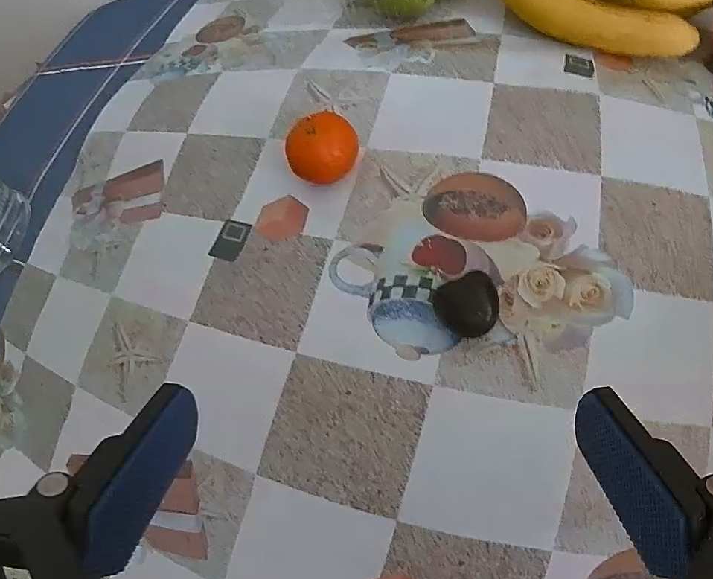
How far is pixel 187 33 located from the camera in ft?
1.205

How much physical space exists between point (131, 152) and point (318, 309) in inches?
8.00

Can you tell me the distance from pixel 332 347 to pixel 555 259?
114 millimetres

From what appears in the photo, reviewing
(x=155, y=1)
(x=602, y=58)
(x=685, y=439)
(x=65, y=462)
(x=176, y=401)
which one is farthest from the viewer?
(x=155, y=1)

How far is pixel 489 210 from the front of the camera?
0.726 feet

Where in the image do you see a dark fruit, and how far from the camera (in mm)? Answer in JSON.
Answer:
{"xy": [468, 303], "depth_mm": 186}

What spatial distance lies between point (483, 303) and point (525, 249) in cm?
4.5

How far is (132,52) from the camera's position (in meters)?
0.385

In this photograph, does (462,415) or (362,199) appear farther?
(362,199)

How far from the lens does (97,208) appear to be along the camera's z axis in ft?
0.956

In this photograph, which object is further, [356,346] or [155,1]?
[155,1]

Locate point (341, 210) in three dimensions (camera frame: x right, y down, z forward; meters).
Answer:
(-0.008, -0.042, 0.242)

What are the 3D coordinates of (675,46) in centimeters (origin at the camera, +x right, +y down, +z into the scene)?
(21.0, -15.7, 21.5)

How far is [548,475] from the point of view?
0.167 meters

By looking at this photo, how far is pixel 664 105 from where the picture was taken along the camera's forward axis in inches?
8.56

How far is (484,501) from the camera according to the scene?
16.9 centimetres

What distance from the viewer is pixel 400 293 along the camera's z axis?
21.6 cm

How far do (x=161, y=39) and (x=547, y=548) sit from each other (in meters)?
0.501
